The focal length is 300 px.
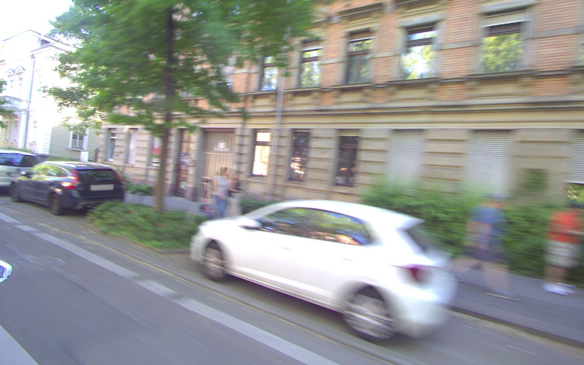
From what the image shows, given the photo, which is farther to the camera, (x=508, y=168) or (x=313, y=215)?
(x=508, y=168)

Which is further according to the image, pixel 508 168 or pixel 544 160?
pixel 508 168

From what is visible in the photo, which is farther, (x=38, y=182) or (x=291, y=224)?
(x=38, y=182)

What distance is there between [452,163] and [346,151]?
5.18 metres

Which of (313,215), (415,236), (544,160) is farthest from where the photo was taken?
(544,160)

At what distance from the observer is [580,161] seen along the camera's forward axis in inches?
304

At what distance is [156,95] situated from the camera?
23.5 ft

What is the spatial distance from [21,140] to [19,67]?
6.68 meters

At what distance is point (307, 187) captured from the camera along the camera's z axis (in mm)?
11554

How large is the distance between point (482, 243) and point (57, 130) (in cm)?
3132

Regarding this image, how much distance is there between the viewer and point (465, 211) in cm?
748

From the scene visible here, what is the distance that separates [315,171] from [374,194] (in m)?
3.16

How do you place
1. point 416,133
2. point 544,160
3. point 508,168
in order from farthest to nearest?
1. point 416,133
2. point 508,168
3. point 544,160

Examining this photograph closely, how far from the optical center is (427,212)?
26.5 feet

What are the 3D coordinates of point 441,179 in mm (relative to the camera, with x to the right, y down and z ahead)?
(4450, -331, 9025)

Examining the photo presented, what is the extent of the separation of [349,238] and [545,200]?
7127mm

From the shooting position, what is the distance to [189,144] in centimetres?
1573

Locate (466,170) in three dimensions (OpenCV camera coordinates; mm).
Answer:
(5146, -573, 8941)

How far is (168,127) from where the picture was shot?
7.07 metres

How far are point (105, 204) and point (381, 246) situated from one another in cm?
759

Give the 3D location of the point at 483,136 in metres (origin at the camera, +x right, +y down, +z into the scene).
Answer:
(5.63, -1.56, 8.90)

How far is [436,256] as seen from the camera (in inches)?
141

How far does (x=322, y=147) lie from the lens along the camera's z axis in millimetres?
11297
